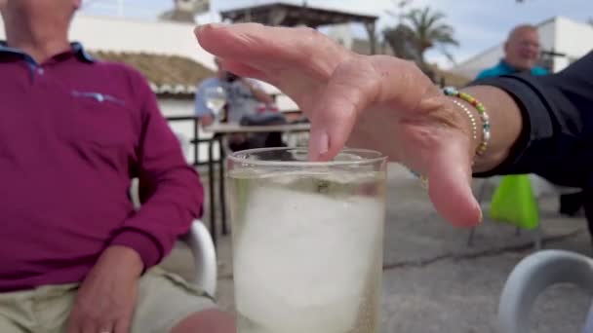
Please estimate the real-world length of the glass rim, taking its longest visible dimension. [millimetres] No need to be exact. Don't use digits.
eighty millimetres
